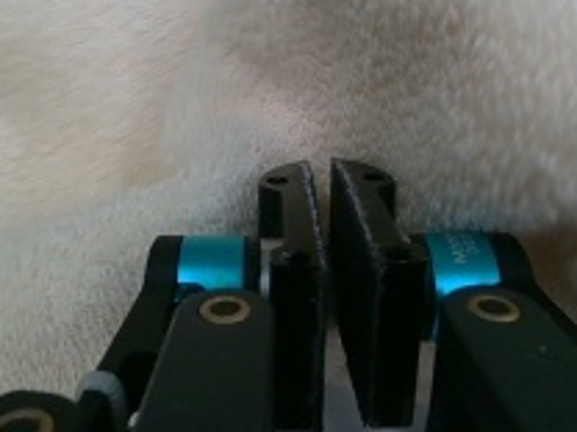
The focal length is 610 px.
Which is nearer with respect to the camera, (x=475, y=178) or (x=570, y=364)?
(x=570, y=364)

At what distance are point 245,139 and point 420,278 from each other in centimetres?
5.2

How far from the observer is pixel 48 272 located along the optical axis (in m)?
0.106

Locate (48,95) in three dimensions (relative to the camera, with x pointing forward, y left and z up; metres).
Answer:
(0.148, 0.061, 0.031)

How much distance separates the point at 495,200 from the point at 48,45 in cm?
11.8

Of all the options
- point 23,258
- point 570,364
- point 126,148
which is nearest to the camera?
point 570,364

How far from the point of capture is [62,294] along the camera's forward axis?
103 mm

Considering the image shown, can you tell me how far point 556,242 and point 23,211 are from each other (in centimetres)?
10.9

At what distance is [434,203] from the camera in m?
0.094

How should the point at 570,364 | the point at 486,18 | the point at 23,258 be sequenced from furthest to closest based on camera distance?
the point at 23,258 > the point at 486,18 > the point at 570,364

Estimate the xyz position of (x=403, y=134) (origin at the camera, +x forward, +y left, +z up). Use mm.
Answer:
(96, -18, 13)

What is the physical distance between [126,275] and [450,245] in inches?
2.10

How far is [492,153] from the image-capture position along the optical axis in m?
0.085

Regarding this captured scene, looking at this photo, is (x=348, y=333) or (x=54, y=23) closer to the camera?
(x=348, y=333)

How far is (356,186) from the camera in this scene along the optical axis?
0.092 metres

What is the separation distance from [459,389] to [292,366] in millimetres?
22

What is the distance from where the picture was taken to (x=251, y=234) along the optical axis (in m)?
0.111

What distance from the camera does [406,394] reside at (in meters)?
0.080

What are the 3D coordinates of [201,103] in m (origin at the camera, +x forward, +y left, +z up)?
(0.128, 0.019, 0.024)

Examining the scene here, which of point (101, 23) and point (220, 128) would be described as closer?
point (220, 128)

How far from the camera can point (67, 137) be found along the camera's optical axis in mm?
147

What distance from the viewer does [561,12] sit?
0.081 metres
